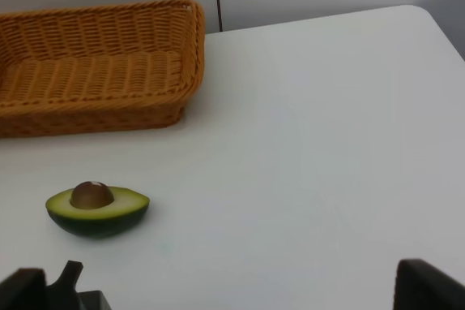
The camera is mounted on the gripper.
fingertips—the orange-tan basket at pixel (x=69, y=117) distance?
It measures 17.0 inches.
